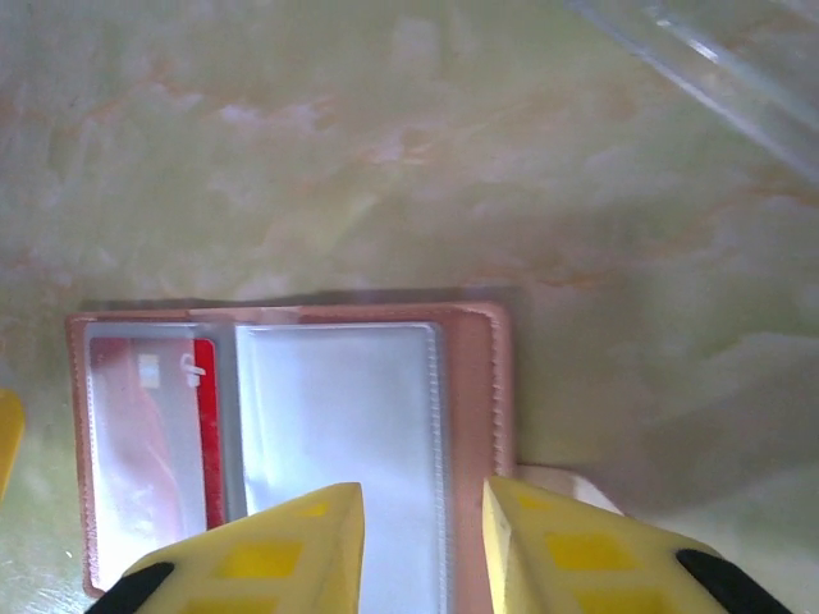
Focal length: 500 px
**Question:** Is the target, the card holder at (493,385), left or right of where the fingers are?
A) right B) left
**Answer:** A)

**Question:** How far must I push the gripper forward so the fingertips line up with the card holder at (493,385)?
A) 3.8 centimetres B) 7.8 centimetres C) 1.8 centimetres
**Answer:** A)

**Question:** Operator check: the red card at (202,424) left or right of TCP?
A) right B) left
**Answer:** B)

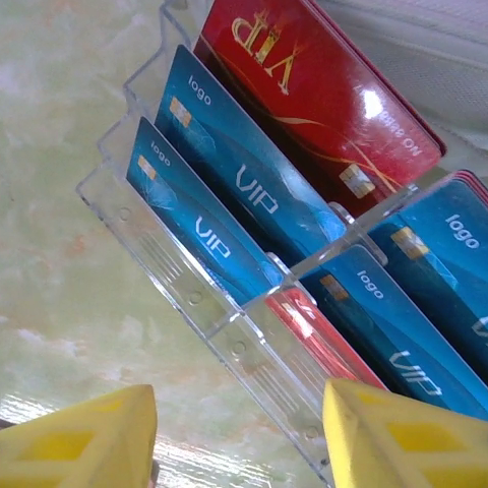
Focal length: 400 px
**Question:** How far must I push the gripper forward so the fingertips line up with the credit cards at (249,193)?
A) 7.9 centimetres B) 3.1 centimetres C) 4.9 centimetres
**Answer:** A)

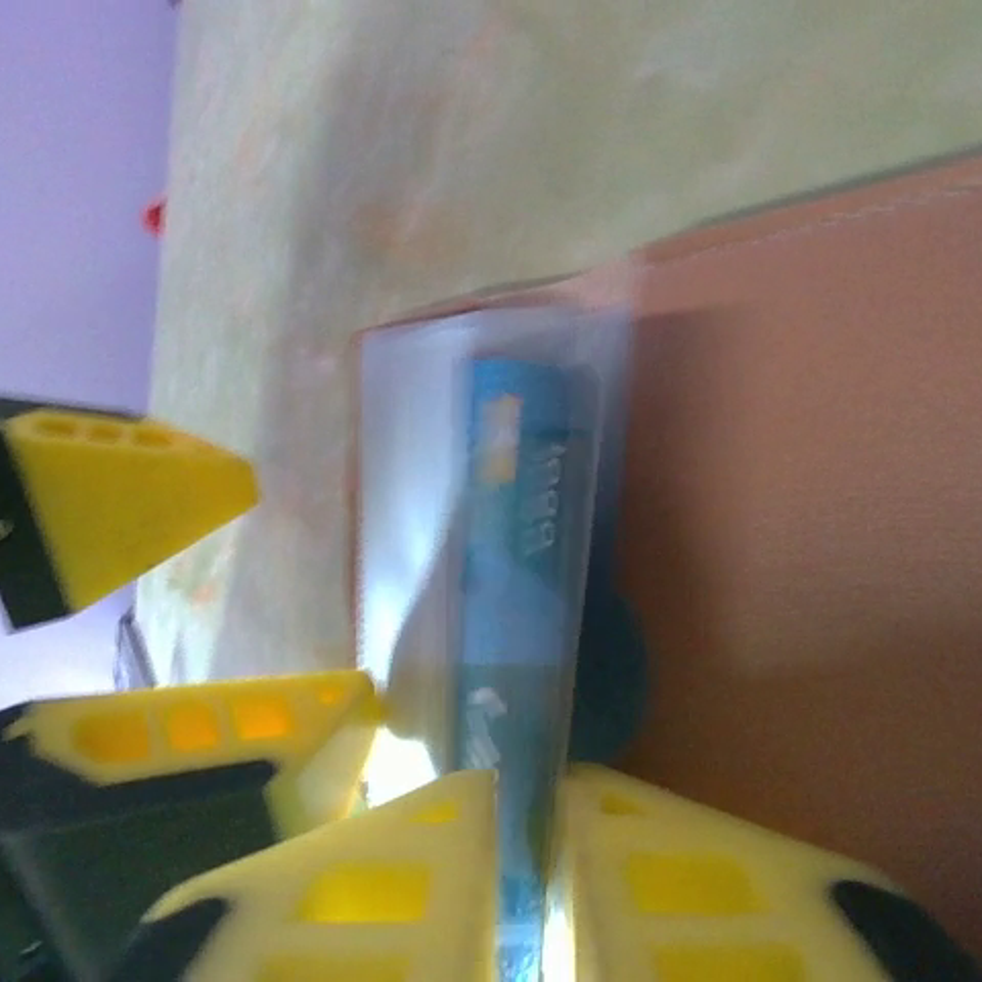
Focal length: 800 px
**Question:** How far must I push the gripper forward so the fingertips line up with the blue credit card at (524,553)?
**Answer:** 1.2 centimetres

